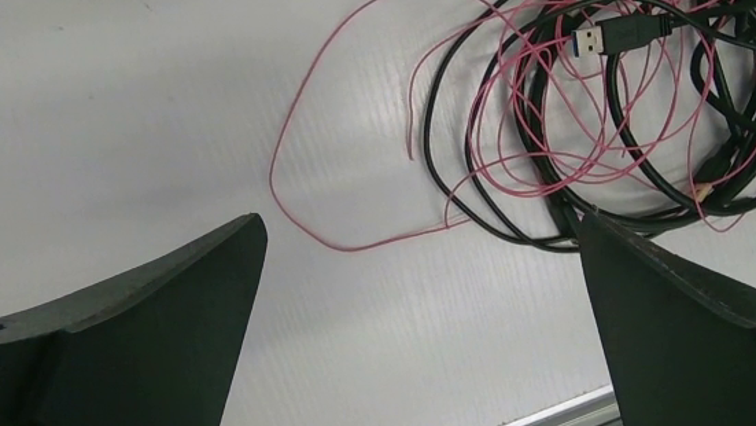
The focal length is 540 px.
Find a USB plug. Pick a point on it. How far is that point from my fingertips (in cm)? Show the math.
Where the fingertips would meet: pixel (405, 236), depth ≈ 14.9 cm
USB plug: pixel (618, 37), depth ≈ 23.8 cm
Ahead = object depth − fingertip depth = 23.8 − 14.9 = 8.9 cm
Right of the fingertips ≈ 9.5 cm
Down from the fingertips ≈ -7.9 cm
Total distance = √(ahead² + right² + down²) = √(8.9² + 9.5² + (-7.9)²) = 15.2 cm
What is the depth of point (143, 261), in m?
0.268
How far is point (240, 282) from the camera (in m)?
0.133
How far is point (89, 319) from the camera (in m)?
0.080
